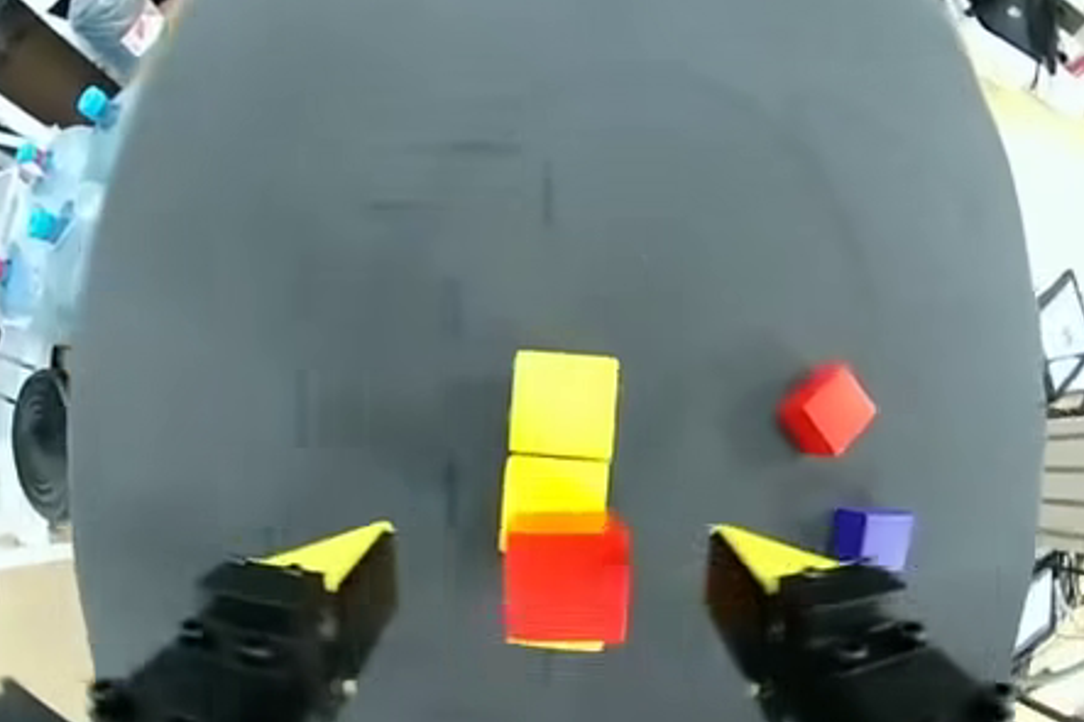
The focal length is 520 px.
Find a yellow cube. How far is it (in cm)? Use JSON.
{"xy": [566, 392], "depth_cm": 15.2}
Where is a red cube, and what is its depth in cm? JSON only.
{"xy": [828, 409], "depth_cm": 20.4}
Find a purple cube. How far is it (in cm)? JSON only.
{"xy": [864, 537], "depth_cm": 19.3}
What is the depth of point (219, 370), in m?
0.25
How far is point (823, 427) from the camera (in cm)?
20.3
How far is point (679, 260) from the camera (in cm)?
24.9
